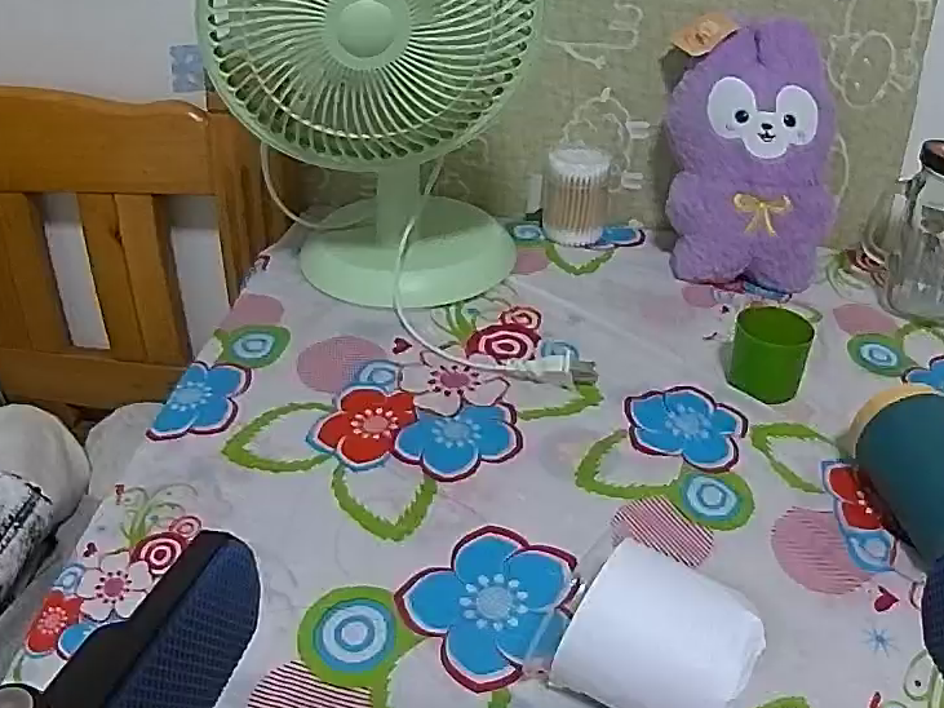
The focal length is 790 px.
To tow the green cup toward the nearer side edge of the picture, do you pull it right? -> yes
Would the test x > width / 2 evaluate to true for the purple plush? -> yes
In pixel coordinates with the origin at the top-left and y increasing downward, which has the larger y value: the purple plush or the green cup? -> the green cup
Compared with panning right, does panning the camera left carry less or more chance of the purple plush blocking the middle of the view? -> less
